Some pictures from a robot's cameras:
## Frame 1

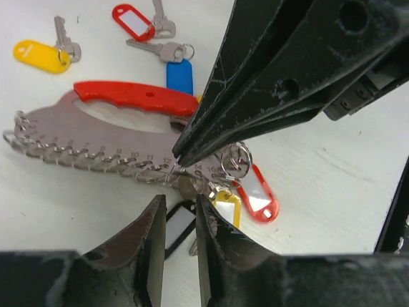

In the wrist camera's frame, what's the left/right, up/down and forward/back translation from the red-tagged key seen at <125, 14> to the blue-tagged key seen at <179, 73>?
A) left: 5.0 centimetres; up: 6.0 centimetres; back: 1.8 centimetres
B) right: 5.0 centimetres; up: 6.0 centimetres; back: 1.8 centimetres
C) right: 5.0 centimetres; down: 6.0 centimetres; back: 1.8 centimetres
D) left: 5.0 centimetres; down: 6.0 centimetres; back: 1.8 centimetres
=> C)
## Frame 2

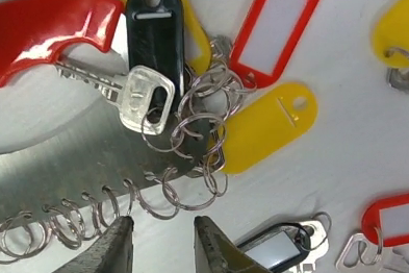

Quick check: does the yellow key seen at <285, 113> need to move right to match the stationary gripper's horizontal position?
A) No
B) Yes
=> A)
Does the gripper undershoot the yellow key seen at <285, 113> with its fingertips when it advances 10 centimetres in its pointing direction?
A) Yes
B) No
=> B)
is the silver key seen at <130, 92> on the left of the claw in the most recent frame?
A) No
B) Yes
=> B)
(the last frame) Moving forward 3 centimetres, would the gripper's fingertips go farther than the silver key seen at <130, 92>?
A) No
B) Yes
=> A)
